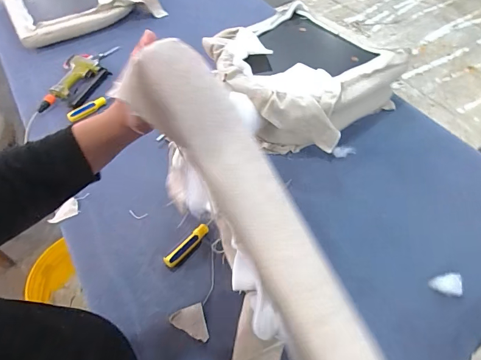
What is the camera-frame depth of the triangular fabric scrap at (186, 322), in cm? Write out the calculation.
Edges: (195, 303), (204, 342)
True size parallel to the image plane ≈ 7.8 cm
Size in the image = √((204 − 195)² + (342 − 303)²) = 40 px
Focal length ≈ 350 px
Distance = focal length × true size ÷ size in the image = 350 × 7.8 ÷ 40 = 68.2 cm
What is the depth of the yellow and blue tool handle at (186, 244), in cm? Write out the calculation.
Edges: (166, 266), (208, 227)
True size parallel to the image plane ≈ 12.6 cm
Size in the image = √((208 − 166)² + (266 − 227)²) = 57 px
Distance = focal length × true size ÷ size in the image = 350 × 12.6 ÷ 57 = 77.4 cm
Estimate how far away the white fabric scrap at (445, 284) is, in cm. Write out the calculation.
Edges: (427, 284), (462, 284)
True size parallel to the image plane ≈ 7.1 cm
Size in the image = 462 − 427 = 35 px
Distance = focal length × true size ÷ size in the image = 350 × 7.1 ÷ 35 = 71.0 cm
